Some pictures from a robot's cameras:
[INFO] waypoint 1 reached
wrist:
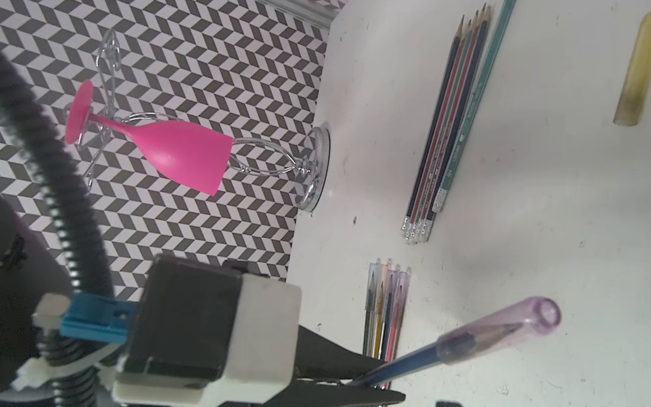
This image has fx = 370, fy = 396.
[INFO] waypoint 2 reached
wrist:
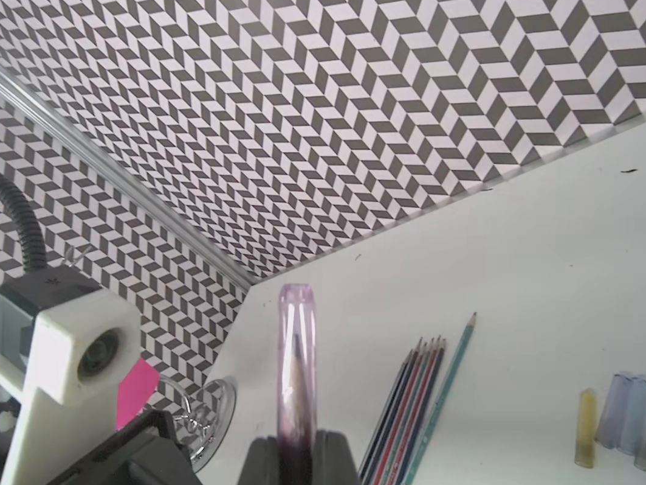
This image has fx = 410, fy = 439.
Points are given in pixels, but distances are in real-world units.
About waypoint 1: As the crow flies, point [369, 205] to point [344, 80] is 0.26 m.
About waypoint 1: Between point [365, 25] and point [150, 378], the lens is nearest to point [150, 378].
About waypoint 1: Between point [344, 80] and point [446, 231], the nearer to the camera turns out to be point [446, 231].
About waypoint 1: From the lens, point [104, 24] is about 0.67 m away.
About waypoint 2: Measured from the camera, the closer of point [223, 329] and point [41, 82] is point [41, 82].
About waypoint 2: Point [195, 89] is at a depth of 0.58 m.
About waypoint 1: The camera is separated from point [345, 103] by 0.57 m.
